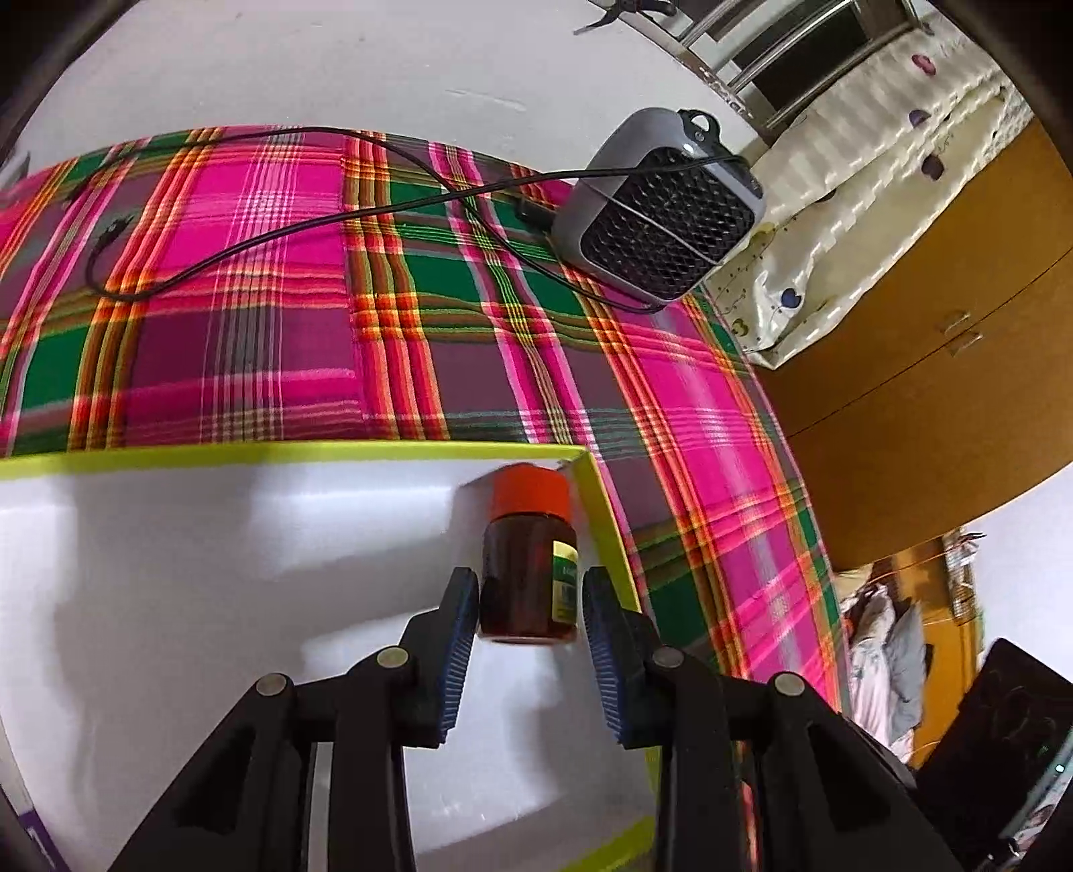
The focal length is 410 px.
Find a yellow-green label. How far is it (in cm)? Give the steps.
Pixel: (564, 555)
Edge pixels: (563, 623), (565, 542)
Apparent size = √((565 − 563)² + (623 − 542)²) = 81 px
Actual size ≈ 2.4 cm
Depth = focal length × actual size ÷ apparent size = 410 × 2.4 ÷ 81 = 12.1 cm
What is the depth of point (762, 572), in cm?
23.9
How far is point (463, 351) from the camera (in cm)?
18.1
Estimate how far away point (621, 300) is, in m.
0.276
